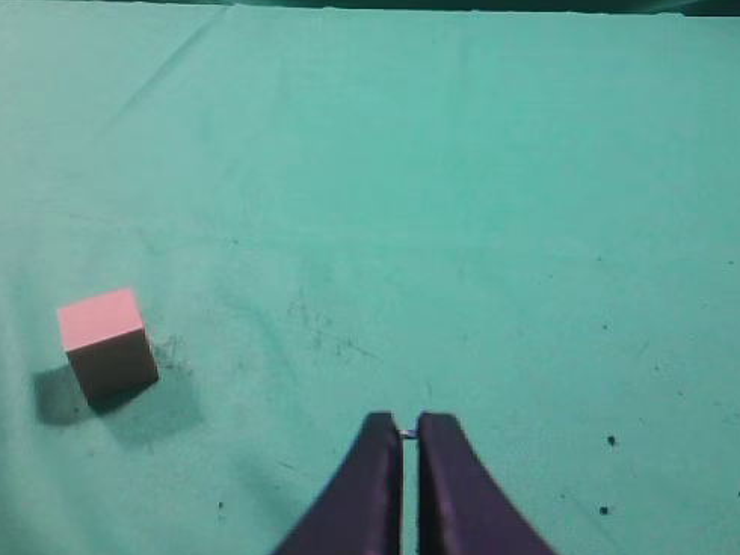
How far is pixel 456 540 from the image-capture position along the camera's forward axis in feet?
0.27

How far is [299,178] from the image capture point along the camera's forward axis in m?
0.44

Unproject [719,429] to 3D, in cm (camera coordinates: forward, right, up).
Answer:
(27.8, 13.3, -5.8)

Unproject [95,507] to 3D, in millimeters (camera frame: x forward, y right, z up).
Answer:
(268, -95, -80)

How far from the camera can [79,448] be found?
28.9 centimetres

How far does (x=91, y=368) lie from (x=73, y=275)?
0.295ft

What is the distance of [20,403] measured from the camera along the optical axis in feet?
1.01

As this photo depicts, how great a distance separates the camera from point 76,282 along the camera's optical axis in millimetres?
370

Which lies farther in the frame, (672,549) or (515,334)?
(515,334)

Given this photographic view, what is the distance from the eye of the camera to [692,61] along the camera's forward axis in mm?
556

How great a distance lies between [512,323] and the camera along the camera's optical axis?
33.0 centimetres

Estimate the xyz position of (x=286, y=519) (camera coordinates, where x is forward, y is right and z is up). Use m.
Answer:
(0.259, -0.028, -0.083)

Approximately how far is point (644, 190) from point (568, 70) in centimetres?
17.6

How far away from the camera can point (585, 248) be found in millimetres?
373

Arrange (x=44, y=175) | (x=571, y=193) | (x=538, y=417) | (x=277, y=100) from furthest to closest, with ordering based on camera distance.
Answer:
(x=277, y=100) → (x=44, y=175) → (x=571, y=193) → (x=538, y=417)

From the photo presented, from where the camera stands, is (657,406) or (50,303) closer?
(657,406)

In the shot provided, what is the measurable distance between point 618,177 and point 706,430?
18.9 centimetres

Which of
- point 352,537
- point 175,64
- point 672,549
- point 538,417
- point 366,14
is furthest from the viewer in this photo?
point 366,14

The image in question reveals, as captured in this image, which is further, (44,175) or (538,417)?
(44,175)

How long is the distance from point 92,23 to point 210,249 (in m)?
0.39

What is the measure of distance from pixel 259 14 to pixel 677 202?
17.24 inches

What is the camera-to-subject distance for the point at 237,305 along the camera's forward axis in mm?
350

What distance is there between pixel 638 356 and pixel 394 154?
0.21 m
